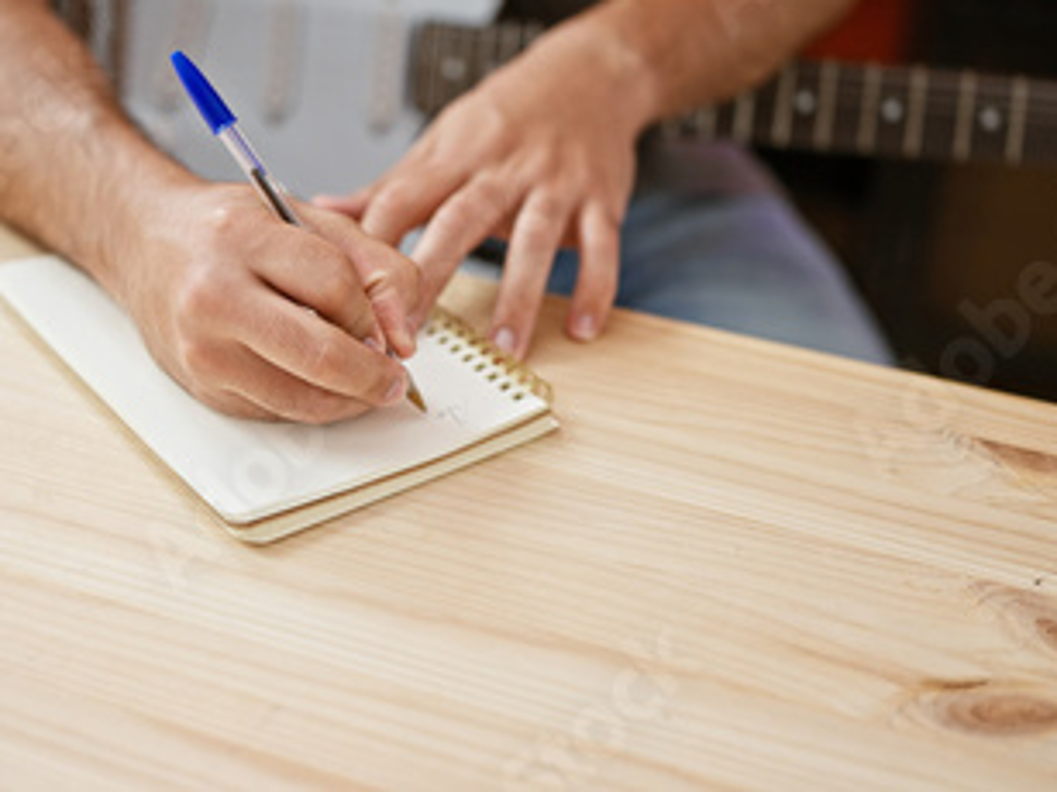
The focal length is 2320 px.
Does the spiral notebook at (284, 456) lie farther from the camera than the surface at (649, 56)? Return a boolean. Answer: False
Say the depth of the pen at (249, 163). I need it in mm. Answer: 759 millimetres
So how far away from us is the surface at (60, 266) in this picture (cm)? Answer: 81 centimetres
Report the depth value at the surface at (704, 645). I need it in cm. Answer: 66 centimetres
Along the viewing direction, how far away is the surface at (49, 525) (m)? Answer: 0.69 metres
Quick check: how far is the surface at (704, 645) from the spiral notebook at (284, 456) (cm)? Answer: 14 centimetres
